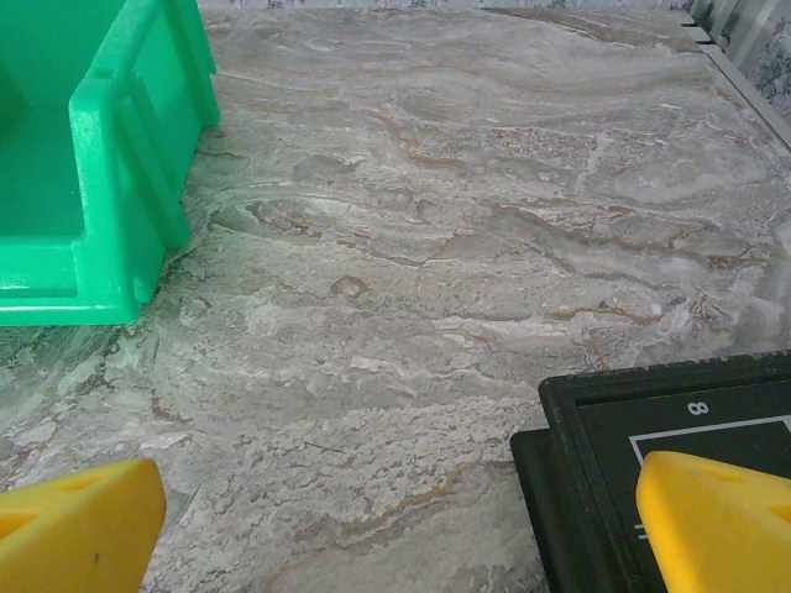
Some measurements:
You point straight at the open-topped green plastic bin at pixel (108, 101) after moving 8.7 centimetres left and 6.4 centimetres up.
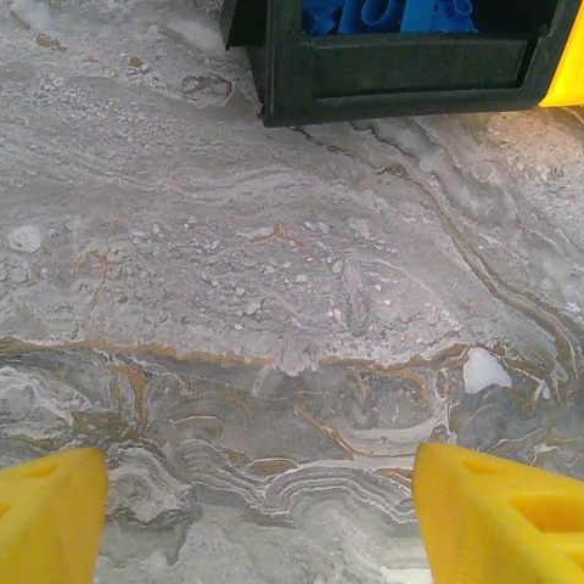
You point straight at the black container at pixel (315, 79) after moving 2.0 centimetres right and 6.7 centimetres up.
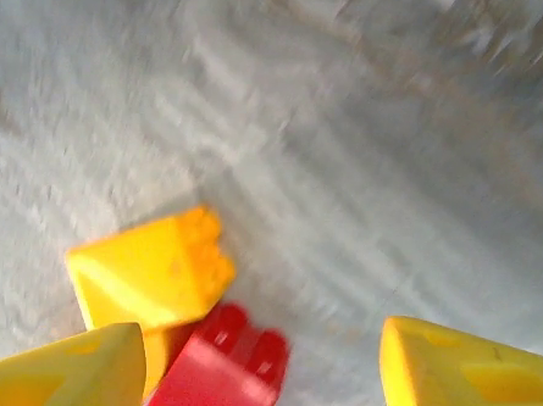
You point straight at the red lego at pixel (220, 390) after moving 1.2 centimetres left and 5.0 centimetres down.
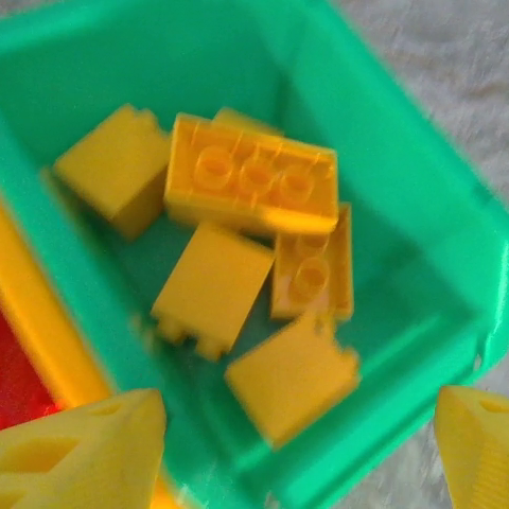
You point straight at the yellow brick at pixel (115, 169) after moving 7.0 centimetres left and 3.3 centimetres up.
